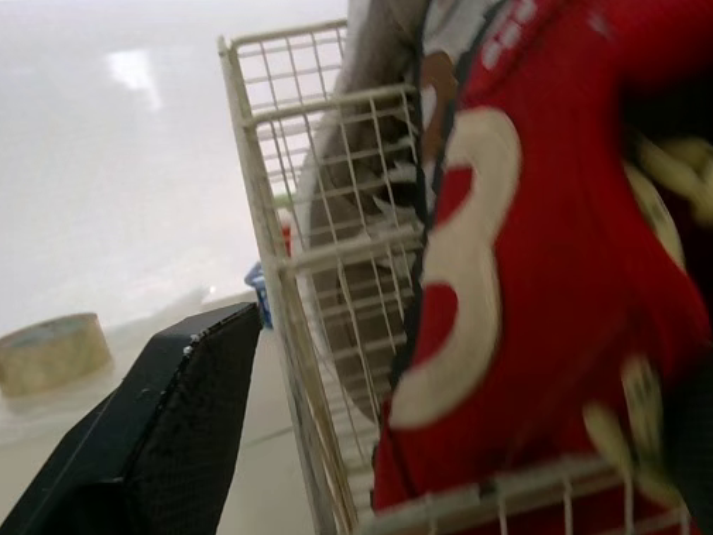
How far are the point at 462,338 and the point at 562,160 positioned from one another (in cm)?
3.2

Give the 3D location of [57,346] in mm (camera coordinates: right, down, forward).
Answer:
(-288, 76, 550)

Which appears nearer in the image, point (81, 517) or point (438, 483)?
point (81, 517)

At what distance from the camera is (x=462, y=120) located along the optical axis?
98 millimetres

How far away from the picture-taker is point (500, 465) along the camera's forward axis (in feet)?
0.31

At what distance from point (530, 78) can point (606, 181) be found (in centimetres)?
2.1

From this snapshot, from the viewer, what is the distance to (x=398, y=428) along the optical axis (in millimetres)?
102

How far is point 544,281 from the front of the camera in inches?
3.16

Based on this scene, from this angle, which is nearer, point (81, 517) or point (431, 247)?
point (81, 517)

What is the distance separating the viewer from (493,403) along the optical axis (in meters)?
0.09

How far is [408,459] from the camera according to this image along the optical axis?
100 millimetres

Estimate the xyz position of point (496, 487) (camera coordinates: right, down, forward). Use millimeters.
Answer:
(24, 38, 94)

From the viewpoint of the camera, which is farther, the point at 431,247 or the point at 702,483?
the point at 431,247

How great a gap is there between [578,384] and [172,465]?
0.06 m

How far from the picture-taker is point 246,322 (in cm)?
9.2

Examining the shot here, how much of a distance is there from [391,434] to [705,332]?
0.06 meters

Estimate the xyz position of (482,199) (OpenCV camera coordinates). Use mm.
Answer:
(20, -11, 89)

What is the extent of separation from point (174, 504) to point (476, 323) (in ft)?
0.16

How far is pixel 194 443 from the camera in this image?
0.233 ft

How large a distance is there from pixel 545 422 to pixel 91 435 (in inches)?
2.55

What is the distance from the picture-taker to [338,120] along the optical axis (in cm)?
22.0
